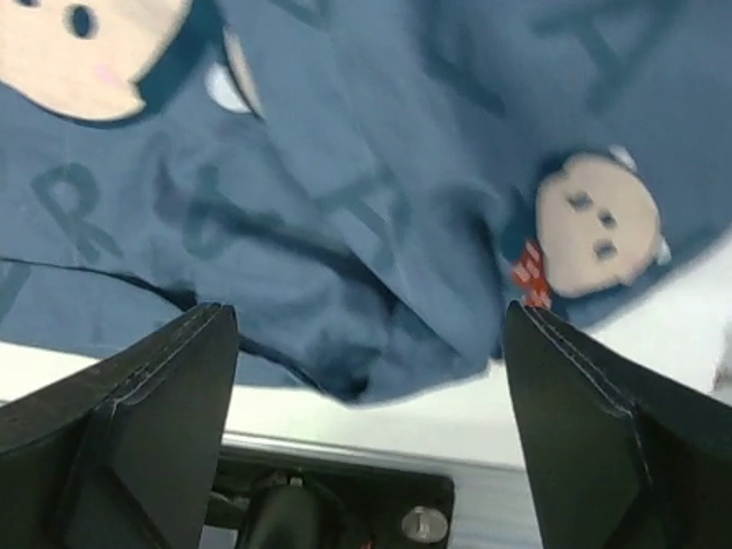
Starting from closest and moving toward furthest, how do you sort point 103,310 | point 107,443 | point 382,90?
point 107,443, point 382,90, point 103,310

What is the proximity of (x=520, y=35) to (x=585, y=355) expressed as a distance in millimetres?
194

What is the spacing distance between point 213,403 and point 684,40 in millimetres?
230

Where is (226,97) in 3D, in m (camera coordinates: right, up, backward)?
(-0.065, 0.083, -0.301)

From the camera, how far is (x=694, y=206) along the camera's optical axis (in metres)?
0.284

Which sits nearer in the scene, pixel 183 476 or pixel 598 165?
pixel 183 476

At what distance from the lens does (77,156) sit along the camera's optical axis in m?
0.329

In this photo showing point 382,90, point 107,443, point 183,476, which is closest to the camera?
point 107,443

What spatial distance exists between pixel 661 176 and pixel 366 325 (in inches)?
5.95

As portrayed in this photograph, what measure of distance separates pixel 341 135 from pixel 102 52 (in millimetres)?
119

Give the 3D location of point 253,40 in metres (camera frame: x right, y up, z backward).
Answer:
(-0.050, 0.104, -0.282)

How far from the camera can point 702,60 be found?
0.829ft

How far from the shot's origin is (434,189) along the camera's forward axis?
0.905 ft

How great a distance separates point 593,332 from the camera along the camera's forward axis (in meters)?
0.347

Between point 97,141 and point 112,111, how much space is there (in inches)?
0.76

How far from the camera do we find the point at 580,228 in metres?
0.295

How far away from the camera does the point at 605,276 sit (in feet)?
1.007

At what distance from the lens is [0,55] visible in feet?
1.010

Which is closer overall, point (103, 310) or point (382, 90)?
point (382, 90)

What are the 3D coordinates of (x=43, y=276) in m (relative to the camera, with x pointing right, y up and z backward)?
(-0.182, -0.001, -0.369)

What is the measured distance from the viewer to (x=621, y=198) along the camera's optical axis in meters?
0.286

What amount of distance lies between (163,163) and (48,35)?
0.078 meters

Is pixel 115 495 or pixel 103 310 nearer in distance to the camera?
pixel 115 495
